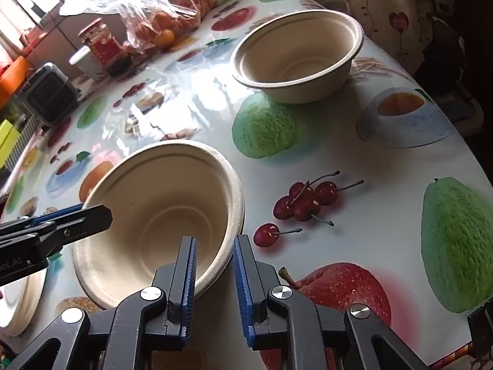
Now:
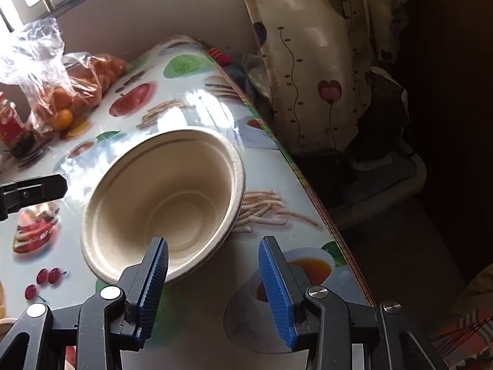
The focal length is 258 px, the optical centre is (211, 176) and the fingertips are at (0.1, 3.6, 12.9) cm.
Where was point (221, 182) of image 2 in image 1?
[340, 43]
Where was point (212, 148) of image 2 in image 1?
[331, 22]
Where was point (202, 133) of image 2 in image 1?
[322, 12]
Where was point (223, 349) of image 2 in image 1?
[361, 149]
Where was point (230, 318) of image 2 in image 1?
[361, 128]
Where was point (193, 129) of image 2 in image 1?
[312, 11]
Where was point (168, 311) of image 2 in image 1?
[308, 131]
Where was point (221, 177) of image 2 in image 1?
[339, 40]
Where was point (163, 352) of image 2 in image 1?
[308, 161]
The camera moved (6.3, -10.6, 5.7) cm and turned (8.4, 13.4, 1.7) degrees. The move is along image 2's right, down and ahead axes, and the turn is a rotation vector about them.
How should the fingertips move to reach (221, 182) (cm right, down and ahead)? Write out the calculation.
Match in image 1: (340, 43)
Lens distortion: too large to triangulate
Depth: about 18.8 cm
Right of the camera = (x - centre x) * depth / focal length = (221 - 211) * 18.8 / 258 = 0.7 cm
Down from the camera = (y - centre y) * depth / focal length = (182 - 176) * 18.8 / 258 = 0.4 cm
From the fingertips = (right, down, depth) - fingertips = (0.7, 0.4, 18.8) - (0.1, 3.6, 12.9) = (0.6, -3.2, 5.9) cm
Between the fingers? no
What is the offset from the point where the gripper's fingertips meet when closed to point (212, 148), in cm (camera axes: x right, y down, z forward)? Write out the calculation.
Match in image 1: (331, 22)
Lens distortion: too large to triangulate
Depth: about 18.8 cm
Right of the camera = (x - centre x) * depth / focal length = (212 - 211) * 18.8 / 258 = 0.1 cm
Down from the camera = (y - centre y) * depth / focal length = (148 - 176) * 18.8 / 258 = -2.0 cm
From the fingertips = (right, down, depth) - fingertips = (0.1, -2.0, 18.8) - (0.1, 3.6, 12.9) = (0.0, -5.6, 5.9) cm
Between the fingers? no
